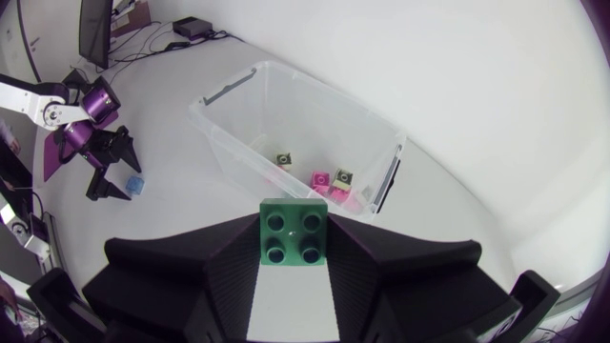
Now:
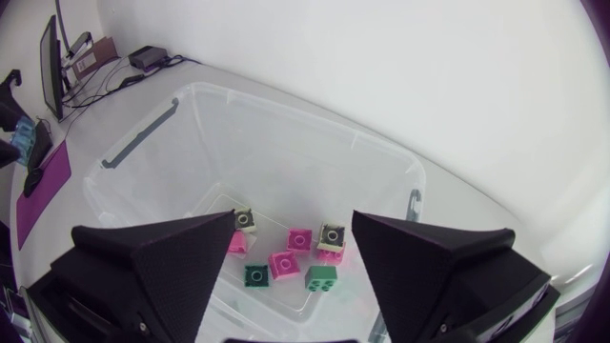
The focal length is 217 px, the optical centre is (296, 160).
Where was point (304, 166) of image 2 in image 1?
[334, 126]
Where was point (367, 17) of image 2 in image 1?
[389, 34]
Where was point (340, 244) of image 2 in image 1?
[349, 184]
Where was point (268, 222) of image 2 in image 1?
[297, 165]
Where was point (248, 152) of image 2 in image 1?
[297, 113]
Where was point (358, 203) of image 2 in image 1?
[360, 158]
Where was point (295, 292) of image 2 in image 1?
hidden
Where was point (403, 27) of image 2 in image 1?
[414, 46]
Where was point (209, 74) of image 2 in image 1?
[252, 52]
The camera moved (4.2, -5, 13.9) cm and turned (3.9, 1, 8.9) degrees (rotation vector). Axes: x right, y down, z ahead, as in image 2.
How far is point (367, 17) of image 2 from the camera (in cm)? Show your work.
Match in image 1: (389, 34)
Lens distortion: too large to triangulate
Depth ≈ 32.1 cm
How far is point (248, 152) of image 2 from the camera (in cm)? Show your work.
Match in image 1: (297, 113)
Lens distortion: small
With the camera's turn undone = (297, 113) rotated by (-3.9, -1, -8.9) degrees = (287, 129)
Disparity in x = 287 - 248 = 39 px
Pixels from centre = 287 - 296 = -9 px
Depth = (focal length · move right - pixels from centre · move ahead) / disparity = (217 · 4.2 - (-9) · 13.9) / 39 = (911.4 - (-125.1)) / 39 = 1036.5 / 39 = 26.6 cm
